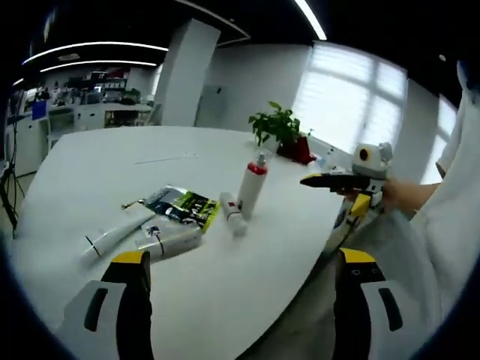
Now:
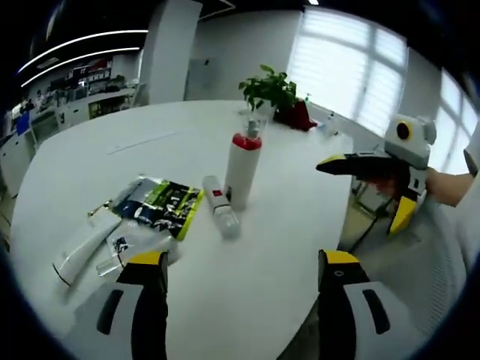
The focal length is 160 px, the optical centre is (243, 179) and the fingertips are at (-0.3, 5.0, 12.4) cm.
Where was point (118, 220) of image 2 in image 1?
[151, 214]
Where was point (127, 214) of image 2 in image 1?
[159, 211]
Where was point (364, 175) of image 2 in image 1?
[336, 187]
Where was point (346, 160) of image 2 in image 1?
[322, 177]
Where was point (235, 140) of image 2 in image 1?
[249, 166]
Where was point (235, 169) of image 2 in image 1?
[247, 188]
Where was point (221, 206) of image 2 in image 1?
[235, 213]
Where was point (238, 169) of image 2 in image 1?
[248, 188]
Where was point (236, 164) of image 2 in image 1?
[247, 184]
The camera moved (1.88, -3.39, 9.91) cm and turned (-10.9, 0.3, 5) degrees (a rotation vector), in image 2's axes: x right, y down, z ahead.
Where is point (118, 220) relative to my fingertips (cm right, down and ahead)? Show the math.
Same point in image 1: (151, 214)
Lens distortion: too large to triangulate
Depth ≈ 19.2 cm
Right of the camera ≈ -20.2 cm
Down from the camera ≈ 6.6 cm
From the fingertips = (right, down, depth) − fingertips = (-20.2, 6.6, 19.2) − (-0.3, 5.0, 12.4) = (-19.9, 1.6, 6.8) cm
Would closing now pinch that exact spot? no
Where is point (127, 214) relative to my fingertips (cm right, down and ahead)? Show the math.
Same point in image 1: (159, 211)
Lens distortion: too large to triangulate
Depth ≈ 21.2 cm
Right of the camera ≈ -19.6 cm
Down from the camera ≈ 5.9 cm
From the fingertips = (right, down, depth) − fingertips = (-19.6, 5.9, 21.2) − (-0.3, 5.0, 12.4) = (-19.3, 0.9, 8.8) cm
Would closing now pinch that exact spot? no
